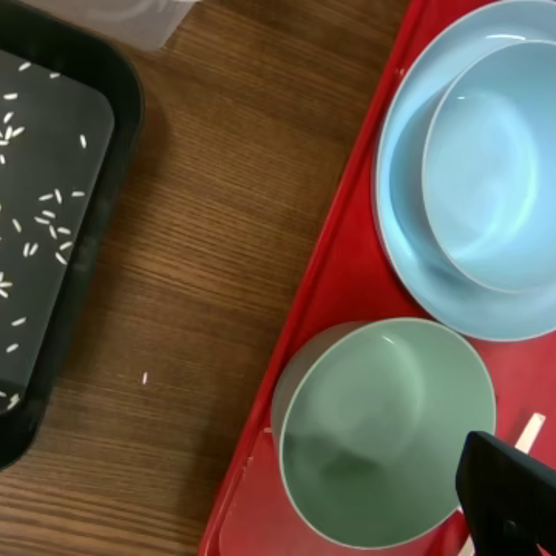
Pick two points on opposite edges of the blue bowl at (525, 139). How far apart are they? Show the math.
Real span ≈ 12.8 cm
Opposite edges: (524, 42), (524, 291)
Apparent span = 291 - 42 = 249 px
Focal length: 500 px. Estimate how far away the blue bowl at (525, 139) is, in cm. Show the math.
Distance from the camera = focal length × real span / apparent span = 500 × 12.8 / 249 = 25.7 cm
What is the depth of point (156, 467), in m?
0.268
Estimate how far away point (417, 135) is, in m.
0.247
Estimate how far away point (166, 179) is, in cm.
24.9
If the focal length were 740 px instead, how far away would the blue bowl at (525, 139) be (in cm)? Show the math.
Distance from the camera = focal length × real span / apparent span = 740 × 12.8 / 249 = 38.0 cm
